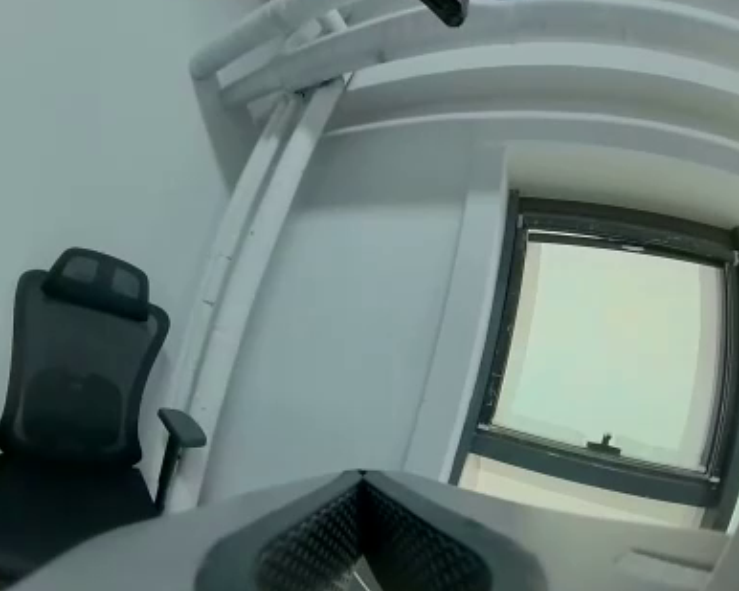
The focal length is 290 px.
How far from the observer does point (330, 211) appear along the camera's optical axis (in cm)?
106.9

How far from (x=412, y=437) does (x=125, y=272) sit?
103.3 centimetres

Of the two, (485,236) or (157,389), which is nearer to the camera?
(485,236)

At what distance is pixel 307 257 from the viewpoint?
104.2cm

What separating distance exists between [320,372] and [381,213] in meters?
0.56

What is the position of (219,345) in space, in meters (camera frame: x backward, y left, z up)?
(-0.780, 0.444, -0.140)

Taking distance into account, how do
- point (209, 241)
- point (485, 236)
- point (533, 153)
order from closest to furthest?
point (485, 236)
point (533, 153)
point (209, 241)

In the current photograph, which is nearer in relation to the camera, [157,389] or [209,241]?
[157,389]

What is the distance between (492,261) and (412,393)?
0.42 m

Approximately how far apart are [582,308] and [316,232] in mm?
995

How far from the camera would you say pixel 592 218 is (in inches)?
35.73

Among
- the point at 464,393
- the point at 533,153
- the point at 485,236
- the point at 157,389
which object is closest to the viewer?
the point at 464,393

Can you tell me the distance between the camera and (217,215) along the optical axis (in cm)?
120.1

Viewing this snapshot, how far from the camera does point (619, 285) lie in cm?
84.4

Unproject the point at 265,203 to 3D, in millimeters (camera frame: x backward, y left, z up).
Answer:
(-877, 328, 298)

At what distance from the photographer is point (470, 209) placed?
2.628 ft

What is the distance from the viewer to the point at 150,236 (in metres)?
0.94

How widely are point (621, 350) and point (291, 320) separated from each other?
3.735 ft

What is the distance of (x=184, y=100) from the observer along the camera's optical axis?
980 mm

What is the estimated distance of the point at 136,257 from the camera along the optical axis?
2.963 feet

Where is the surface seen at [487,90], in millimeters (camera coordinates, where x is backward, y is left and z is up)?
(-901, -418, 742)

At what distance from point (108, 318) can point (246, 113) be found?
3.714 feet
